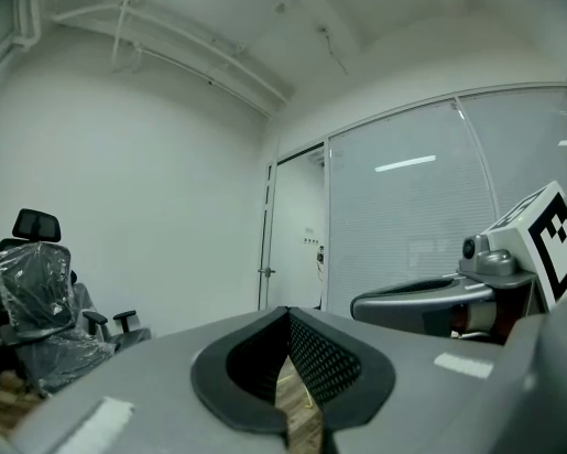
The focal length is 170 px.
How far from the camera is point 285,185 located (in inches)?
72.03

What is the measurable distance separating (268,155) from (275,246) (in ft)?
3.893

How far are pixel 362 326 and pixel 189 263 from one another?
1782mm

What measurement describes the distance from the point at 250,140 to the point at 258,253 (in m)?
1.557

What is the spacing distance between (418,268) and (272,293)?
1.377m

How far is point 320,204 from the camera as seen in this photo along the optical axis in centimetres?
146.7

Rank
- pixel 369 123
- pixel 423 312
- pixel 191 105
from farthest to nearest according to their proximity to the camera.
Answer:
pixel 191 105, pixel 369 123, pixel 423 312

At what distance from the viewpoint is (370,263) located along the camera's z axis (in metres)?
1.061

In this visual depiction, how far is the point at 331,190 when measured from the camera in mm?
1368

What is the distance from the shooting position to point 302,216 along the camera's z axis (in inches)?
63.14

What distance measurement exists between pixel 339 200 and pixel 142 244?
1751 millimetres

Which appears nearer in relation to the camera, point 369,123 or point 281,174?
point 369,123

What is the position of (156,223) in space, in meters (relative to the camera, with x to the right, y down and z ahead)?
(-1.169, -0.041, 1.329)

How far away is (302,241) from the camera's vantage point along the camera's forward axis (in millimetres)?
1555

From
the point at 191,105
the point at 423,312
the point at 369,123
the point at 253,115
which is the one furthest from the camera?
the point at 253,115

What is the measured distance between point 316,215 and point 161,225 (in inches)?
57.00

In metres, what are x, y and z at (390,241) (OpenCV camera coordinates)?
(0.713, 0.097, 0.992)

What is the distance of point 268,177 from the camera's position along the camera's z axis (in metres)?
2.017

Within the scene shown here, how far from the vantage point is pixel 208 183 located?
172.8cm

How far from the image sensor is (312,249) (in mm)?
1462

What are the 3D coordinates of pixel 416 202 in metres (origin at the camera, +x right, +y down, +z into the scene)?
(0.866, -0.167, 0.904)

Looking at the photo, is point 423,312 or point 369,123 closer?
point 423,312

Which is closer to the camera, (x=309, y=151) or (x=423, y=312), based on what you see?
(x=423, y=312)
